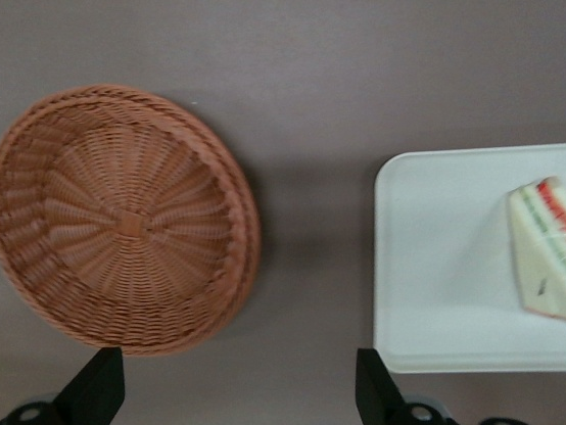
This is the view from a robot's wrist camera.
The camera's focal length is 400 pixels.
wrist camera vertical offset from the gripper's centerline to the basket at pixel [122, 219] Answer: 1.3 cm up in the wrist view.
Advance the TCP 10 cm along its approach direction: would it remain short of the sandwich? Answer: Yes
How far is the tray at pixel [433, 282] in front of your fingers, counting only the direction they point? Answer: 28.1 cm more.
How far does the basket sit to either side of the jaws? Answer: I'd say 15.6 cm left.
If the hand keeps moving straight where it points, how far until the fingertips are level with the basket? Answer: Roughly 29.0 cm ahead of the tips.
Give the horizontal offset in the image from the fingertips to the sandwich. Answer: Roughly 28.9 cm right.
